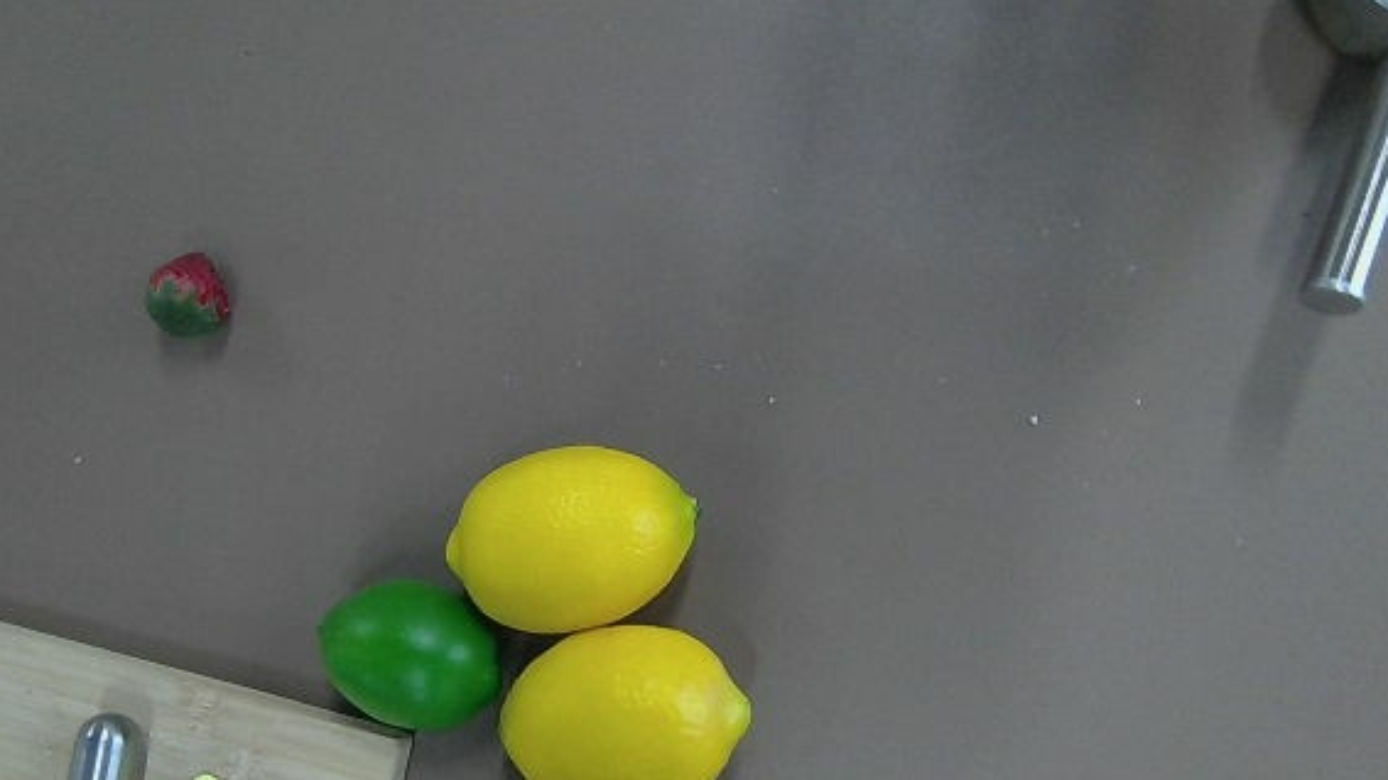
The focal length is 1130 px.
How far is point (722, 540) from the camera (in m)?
0.44
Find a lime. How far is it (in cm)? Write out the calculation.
Pixel: (405, 653)
Edges: (322, 654), (499, 654)
Size in pixels = 499 - 322 = 177 px
Physical size: about 6.5 cm
Distance = focal length * physical size / size in pixels = 1130 * 6.5 / 177 = 41.5 cm
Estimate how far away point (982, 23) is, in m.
0.43
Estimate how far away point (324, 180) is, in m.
0.47
